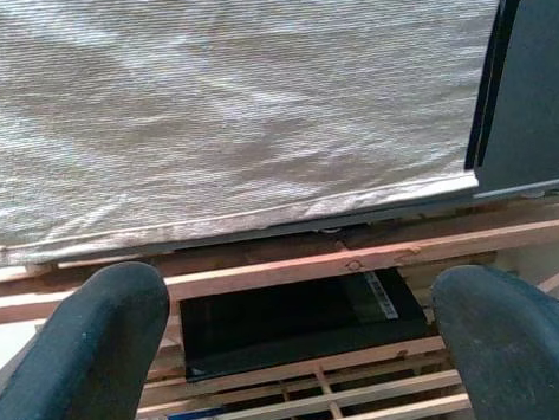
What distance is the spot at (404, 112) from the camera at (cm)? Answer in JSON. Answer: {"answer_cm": 34.8}
